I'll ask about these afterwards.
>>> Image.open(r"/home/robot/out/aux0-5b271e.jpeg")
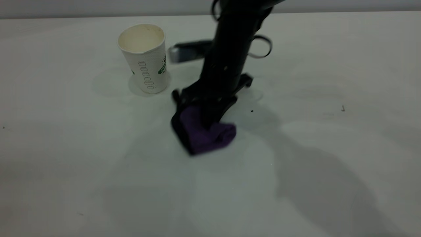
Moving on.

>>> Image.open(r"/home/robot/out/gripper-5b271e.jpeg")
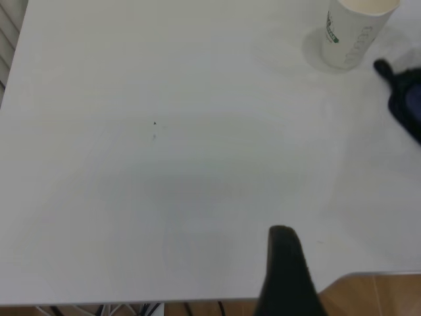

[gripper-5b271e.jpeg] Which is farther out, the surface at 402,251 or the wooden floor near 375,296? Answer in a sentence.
For the surface at 402,251 versus the wooden floor near 375,296, the deeper object is the wooden floor near 375,296.

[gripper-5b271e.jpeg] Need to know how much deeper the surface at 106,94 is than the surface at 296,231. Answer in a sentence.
Along the optical axis, the surface at 106,94 is offset behind the surface at 296,231 by 3.6 inches.

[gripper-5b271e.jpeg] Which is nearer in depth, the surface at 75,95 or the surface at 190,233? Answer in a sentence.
Weighing the surface at 75,95 against the surface at 190,233 for camera distance, the nearer is the surface at 190,233.

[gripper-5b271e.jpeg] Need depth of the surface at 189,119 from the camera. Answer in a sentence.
The surface at 189,119 has a depth from the camera of 21.9 inches.

